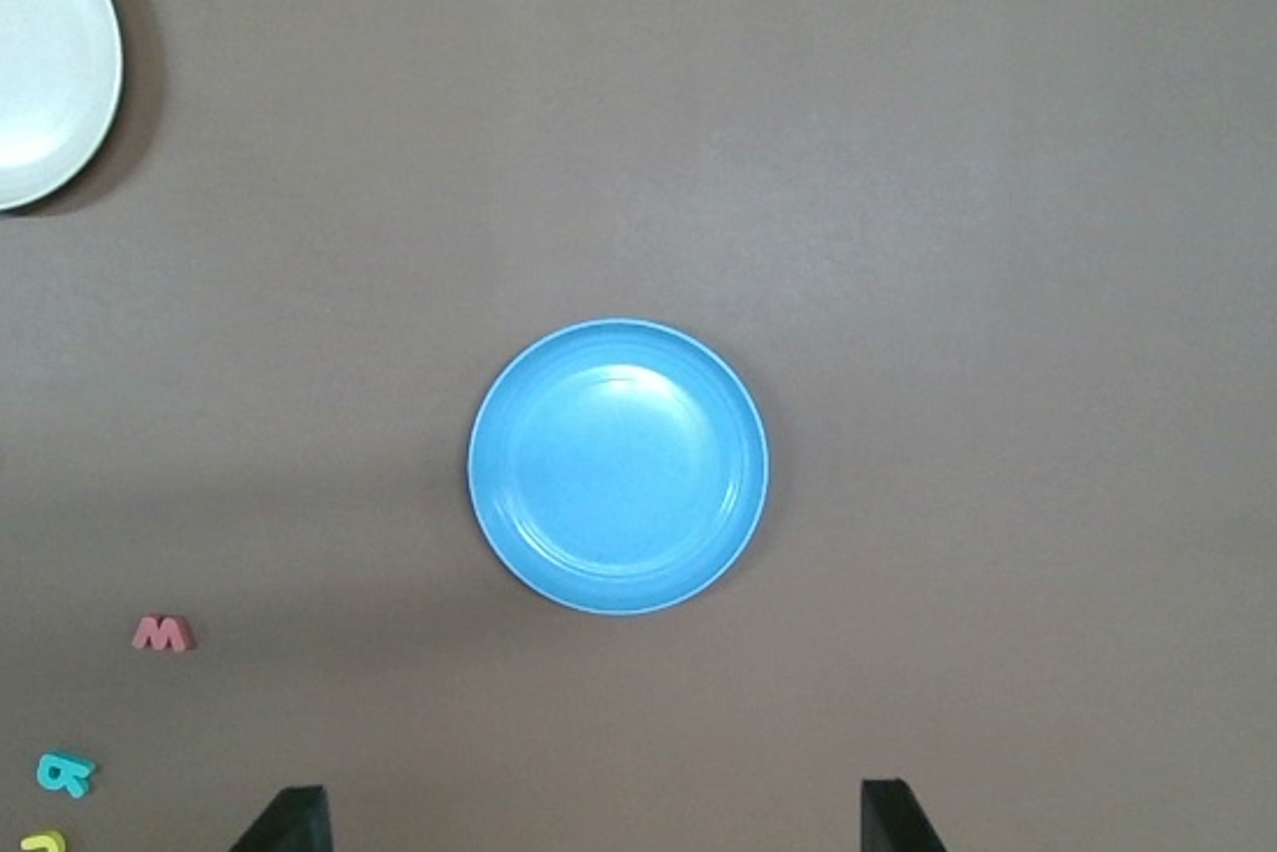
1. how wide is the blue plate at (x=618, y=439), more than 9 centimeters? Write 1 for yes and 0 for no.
1
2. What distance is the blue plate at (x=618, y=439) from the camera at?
Approximately 61.0 centimeters
